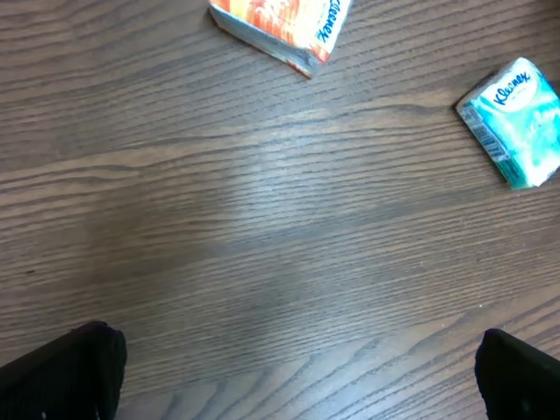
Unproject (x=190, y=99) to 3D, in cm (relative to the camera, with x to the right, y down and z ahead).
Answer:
(-5.6, -6.9, 24.1)

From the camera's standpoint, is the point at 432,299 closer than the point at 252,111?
No

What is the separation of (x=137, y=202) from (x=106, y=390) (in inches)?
6.40

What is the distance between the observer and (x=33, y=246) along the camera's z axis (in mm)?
236

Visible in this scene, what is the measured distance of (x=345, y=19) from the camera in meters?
0.250

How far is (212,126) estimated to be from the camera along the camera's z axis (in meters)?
0.244

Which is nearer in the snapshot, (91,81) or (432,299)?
(91,81)

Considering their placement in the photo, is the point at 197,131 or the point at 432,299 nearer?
the point at 197,131

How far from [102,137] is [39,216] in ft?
0.201

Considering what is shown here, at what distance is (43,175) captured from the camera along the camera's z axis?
23.4 centimetres

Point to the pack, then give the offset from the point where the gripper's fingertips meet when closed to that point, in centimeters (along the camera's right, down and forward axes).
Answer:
[523, 123], offset (15.5, -9.1, 14.3)

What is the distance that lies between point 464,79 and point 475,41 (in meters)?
0.028

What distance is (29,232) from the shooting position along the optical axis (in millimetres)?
235

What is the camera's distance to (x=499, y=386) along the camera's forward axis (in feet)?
0.272

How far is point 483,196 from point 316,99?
0.460 ft

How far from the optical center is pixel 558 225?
278 millimetres

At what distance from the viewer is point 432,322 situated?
0.270 m

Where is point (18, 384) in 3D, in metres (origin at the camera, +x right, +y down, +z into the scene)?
(-0.045, 0.030, 0.066)
